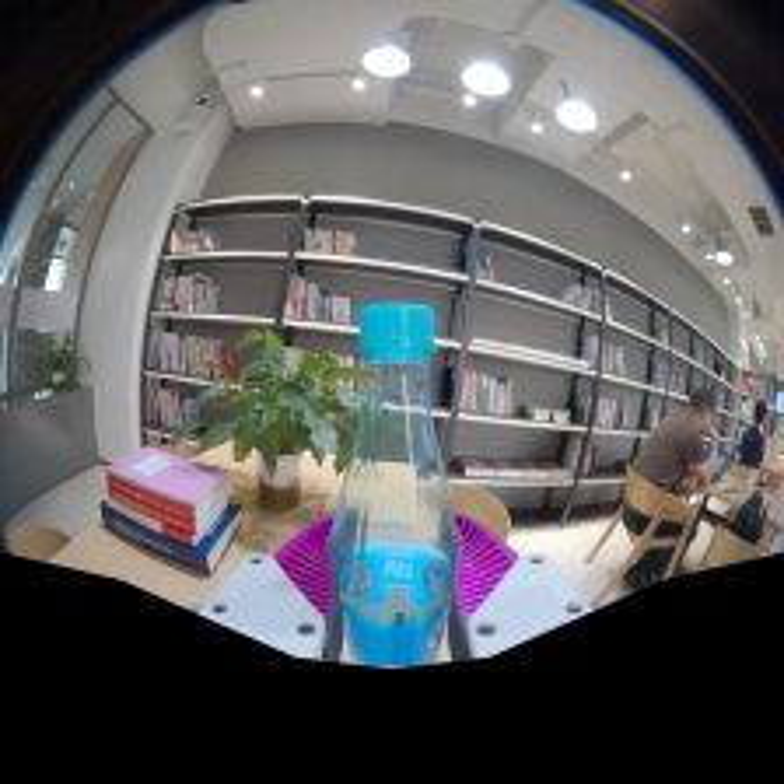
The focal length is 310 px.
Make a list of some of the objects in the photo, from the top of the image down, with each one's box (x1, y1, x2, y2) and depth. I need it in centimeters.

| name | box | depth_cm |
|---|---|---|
| black metal bookshelf | [144, 196, 738, 522] | 215.2 |
| green potted plant | [200, 329, 364, 511] | 44.4 |
| red book | [217, 346, 238, 378] | 182.0 |
| pink book | [108, 448, 228, 528] | 34.6 |
| wooden chair | [448, 483, 511, 542] | 89.3 |
| dark blue book | [102, 500, 242, 574] | 31.3 |

